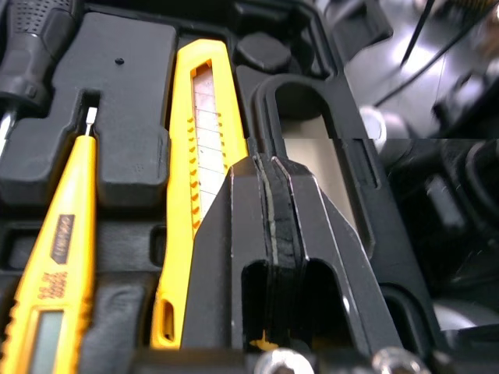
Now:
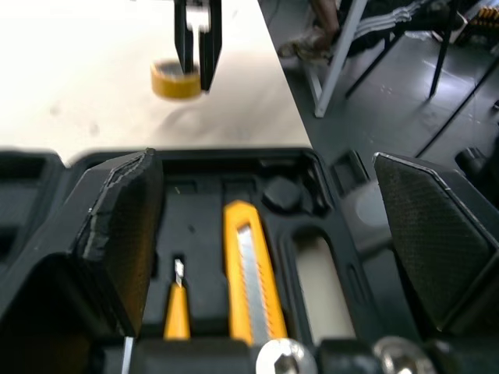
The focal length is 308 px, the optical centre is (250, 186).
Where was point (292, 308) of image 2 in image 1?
hidden
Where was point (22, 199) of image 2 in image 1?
out of view
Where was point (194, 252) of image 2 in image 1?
[119, 92]
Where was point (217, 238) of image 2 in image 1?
[159, 79]
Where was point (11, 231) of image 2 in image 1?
out of view
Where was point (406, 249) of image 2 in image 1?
on the gripper
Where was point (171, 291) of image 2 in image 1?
[69, 139]
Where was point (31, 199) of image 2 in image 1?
out of view
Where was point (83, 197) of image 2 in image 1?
on the gripper
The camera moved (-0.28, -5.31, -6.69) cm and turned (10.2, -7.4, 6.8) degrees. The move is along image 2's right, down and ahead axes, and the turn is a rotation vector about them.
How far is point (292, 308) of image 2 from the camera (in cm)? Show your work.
In image 1: hidden, so can't triangulate
Depth by eye ≈ 18.4 cm
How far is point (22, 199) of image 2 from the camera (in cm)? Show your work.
In image 1: out of view, so can't triangulate
Depth by eye ≈ 20.8 cm
